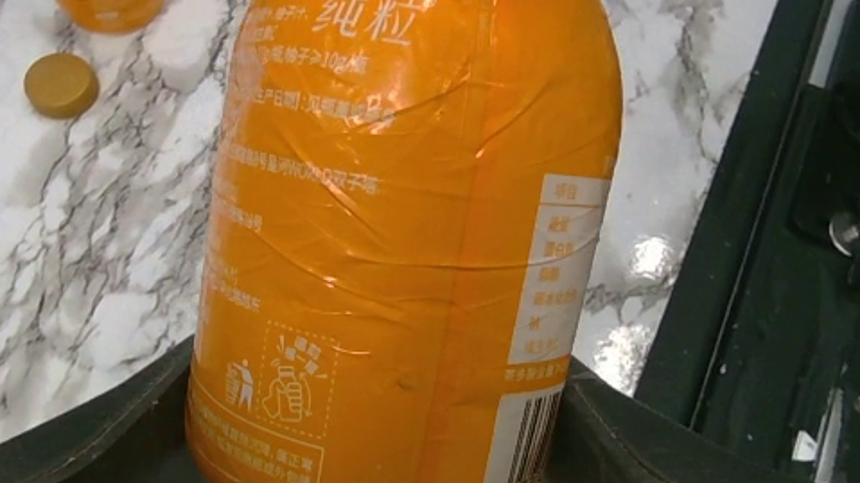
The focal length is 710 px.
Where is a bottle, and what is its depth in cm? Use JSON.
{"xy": [421, 130], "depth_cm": 8.7}
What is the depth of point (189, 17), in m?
0.442
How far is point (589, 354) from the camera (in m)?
0.375
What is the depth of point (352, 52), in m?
0.088
